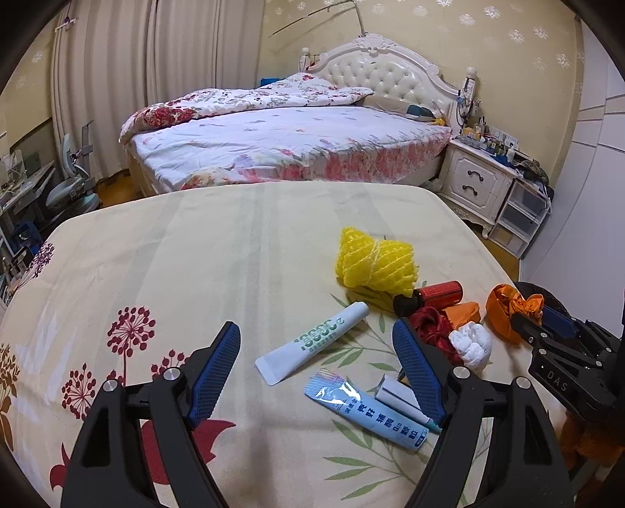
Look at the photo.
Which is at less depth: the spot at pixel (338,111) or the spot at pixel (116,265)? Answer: The spot at pixel (116,265)
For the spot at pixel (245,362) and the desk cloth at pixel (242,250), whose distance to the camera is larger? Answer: The desk cloth at pixel (242,250)
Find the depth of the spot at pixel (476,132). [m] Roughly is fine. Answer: About 1.32 metres
